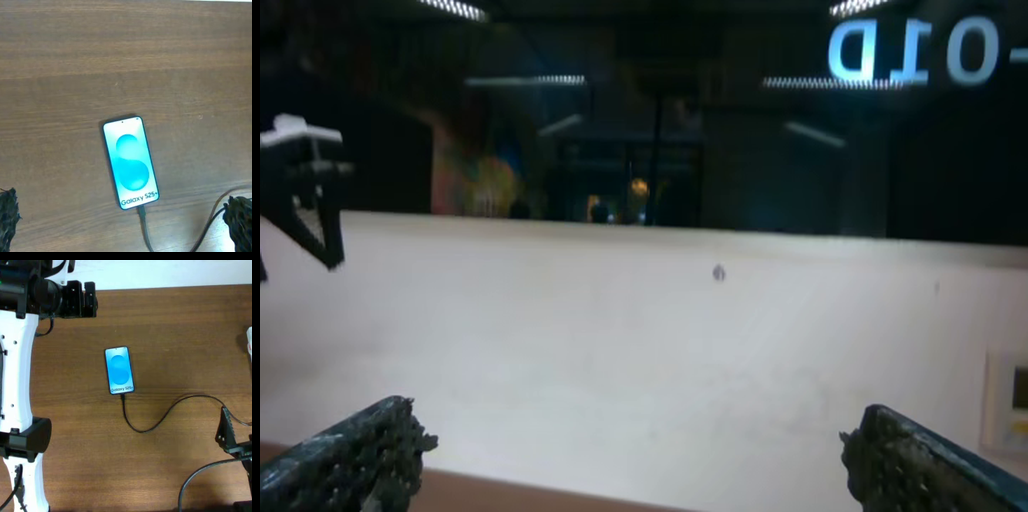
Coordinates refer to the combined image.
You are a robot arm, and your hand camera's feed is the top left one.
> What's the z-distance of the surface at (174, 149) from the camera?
Approximately 442 millimeters
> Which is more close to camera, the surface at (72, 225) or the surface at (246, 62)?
The surface at (72, 225)
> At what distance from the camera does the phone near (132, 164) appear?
Approximately 411 millimeters
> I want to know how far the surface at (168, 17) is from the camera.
Approximately 467 millimeters
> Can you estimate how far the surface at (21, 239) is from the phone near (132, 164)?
Approximately 220 millimeters
